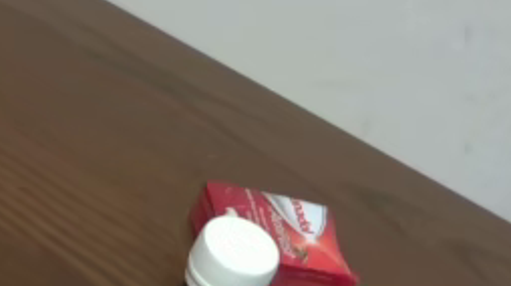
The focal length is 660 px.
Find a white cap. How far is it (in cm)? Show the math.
Position in the image: (232, 266)
Edge pixels: (193, 245), (269, 283)
Apparent size = sqrt((269 - 193)**2 + (283 - 245)**2) = 85 px
Real size ~ 2.9 cm
Distance = focal length * real size / apparent size = 660 * 2.9 / 85 = 22.5 cm
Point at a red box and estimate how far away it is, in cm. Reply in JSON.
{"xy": [316, 280], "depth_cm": 37.6}
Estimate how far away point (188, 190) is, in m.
0.453
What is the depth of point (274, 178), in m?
0.512
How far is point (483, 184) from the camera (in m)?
0.605
